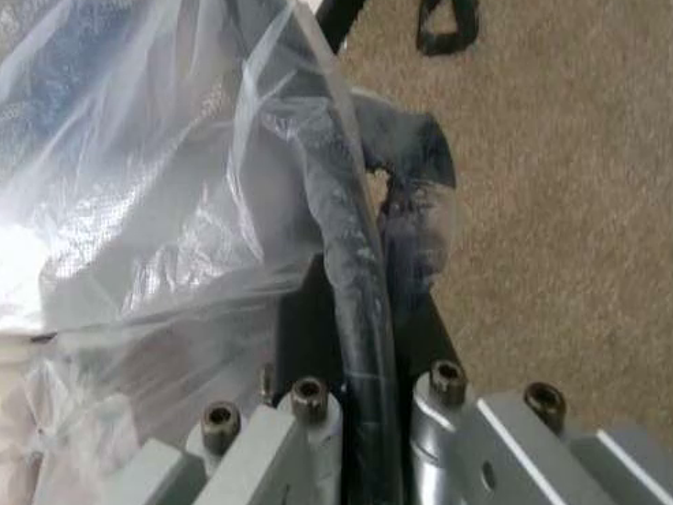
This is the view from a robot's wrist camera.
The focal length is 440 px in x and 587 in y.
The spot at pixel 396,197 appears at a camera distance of 11.8 centimetres.
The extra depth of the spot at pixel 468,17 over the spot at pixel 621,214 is 7.3 centimetres.
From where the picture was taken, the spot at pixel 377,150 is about 12.0 centimetres away.
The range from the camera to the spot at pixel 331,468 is 8.6 centimetres.
